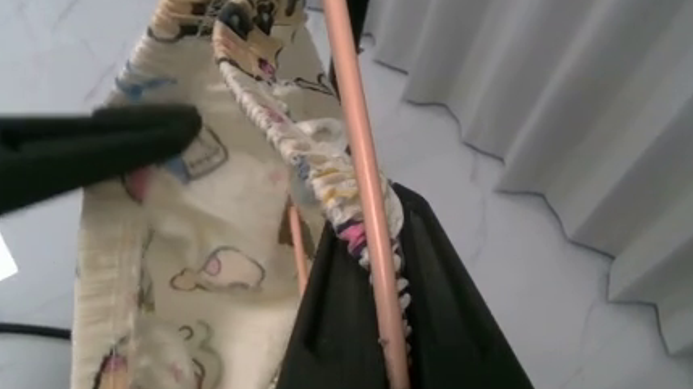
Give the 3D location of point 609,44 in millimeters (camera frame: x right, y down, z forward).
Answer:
(573, -327, 1158)

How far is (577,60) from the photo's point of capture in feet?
4.02

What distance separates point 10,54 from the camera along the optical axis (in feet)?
5.02

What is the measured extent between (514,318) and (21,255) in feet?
3.88

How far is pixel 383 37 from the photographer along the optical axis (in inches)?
67.34

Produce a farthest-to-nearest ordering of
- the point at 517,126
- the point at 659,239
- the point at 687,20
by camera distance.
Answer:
the point at 517,126 > the point at 659,239 > the point at 687,20

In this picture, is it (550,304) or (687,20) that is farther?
(550,304)

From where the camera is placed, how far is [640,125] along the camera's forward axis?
3.885ft

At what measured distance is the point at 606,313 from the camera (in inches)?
52.69

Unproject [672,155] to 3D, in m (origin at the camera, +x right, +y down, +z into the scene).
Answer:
(0.706, -0.083, 1.143)

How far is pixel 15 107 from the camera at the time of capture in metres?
1.42

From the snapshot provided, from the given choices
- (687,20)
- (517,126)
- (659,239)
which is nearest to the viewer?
(687,20)

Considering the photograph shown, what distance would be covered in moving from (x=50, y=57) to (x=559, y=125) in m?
1.46

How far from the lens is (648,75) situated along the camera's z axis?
114.2cm

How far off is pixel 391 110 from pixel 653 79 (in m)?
0.73

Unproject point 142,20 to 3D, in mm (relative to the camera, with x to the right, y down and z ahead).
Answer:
(-664, -568, 1703)

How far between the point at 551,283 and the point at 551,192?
267 millimetres

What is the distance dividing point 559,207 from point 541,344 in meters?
0.40

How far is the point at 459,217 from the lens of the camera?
1.46 metres

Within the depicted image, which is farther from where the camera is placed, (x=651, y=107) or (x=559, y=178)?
(x=559, y=178)

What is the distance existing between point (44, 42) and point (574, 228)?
5.389 ft

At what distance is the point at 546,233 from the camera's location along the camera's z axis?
4.788ft
